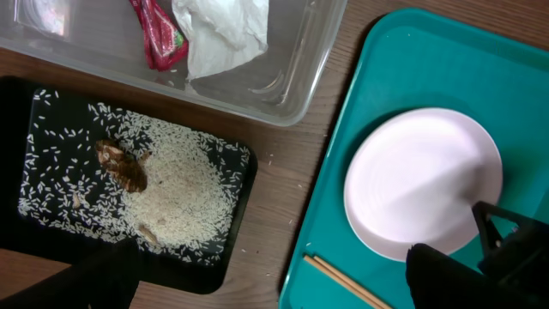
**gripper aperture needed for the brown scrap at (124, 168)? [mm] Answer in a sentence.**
To grasp the brown scrap at (124, 168), the gripper must open about 27 mm.

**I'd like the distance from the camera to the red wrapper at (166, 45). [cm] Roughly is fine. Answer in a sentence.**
Measured from the camera, the red wrapper at (166, 45) is 28 cm away.

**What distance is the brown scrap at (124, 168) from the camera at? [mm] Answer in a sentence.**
Measured from the camera, the brown scrap at (124, 168) is 305 mm away.

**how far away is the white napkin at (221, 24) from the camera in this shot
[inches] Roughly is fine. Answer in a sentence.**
The white napkin at (221, 24) has a depth from the camera of 10 in.

